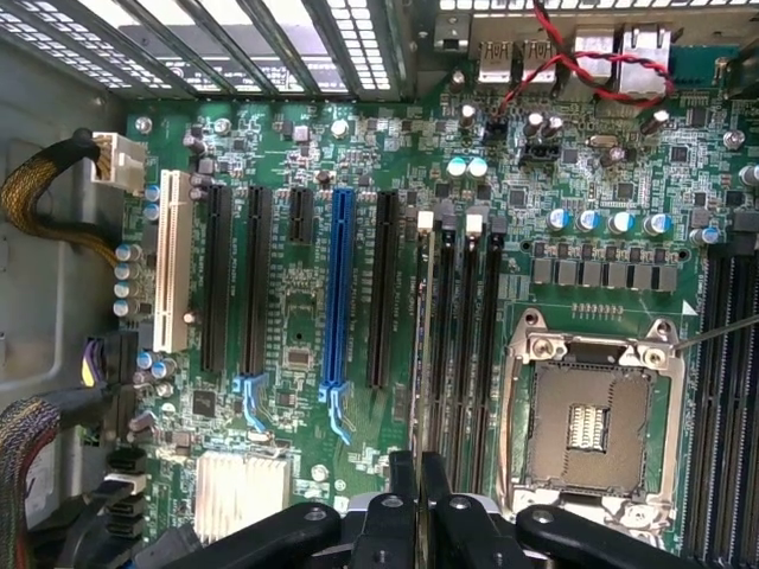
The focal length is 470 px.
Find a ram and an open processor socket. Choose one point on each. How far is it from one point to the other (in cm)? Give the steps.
Ram: pixel (422, 332), depth ~ 21.4 cm
Open processor socket: pixel (587, 422), depth ~ 20.9 cm
Offset in the image plane ~ 8.4 cm
Depth offset = 21.4 - 20.9 = 0.5 cm
Straight-line distance = sqrt(offset in the image plane**2 + depth offset**2) = sqrt(8.4**2 + 0.5**2) = 8.4 cm
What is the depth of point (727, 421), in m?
0.196
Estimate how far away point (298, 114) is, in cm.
22.3
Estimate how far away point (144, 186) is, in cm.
23.4
